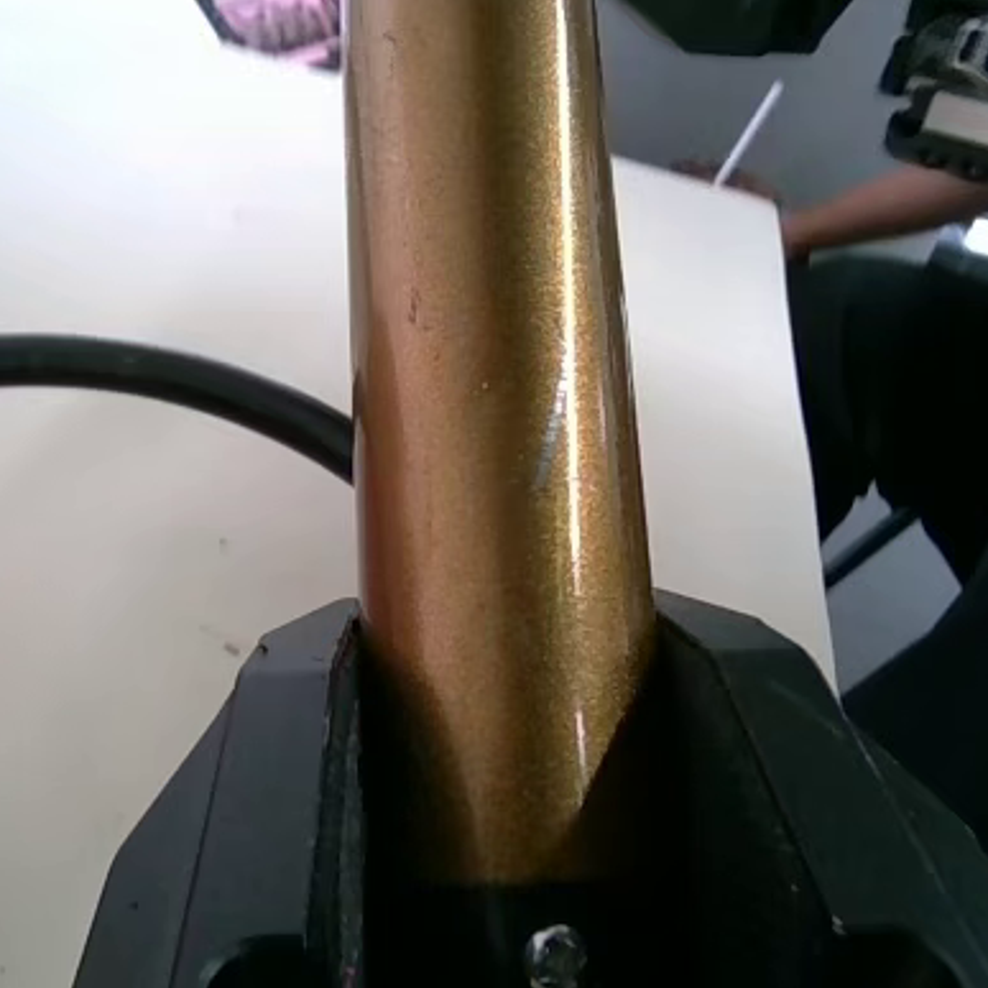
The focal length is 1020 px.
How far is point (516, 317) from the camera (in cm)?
8.5
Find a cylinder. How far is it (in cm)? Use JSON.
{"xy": [501, 527], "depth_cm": 8.1}
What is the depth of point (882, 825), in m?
0.061
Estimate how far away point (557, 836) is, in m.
0.075
